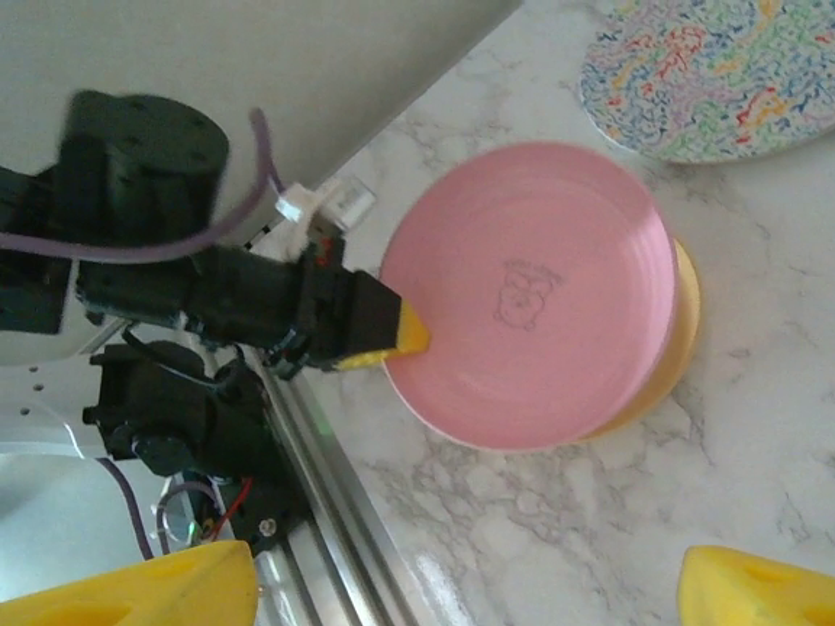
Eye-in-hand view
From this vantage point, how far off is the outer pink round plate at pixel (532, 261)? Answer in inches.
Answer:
14.8 in
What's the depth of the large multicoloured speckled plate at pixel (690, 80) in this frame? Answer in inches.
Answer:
18.8 in
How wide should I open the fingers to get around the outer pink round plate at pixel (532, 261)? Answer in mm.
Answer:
173 mm
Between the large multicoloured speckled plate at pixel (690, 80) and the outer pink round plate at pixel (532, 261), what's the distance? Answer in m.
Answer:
0.245 m
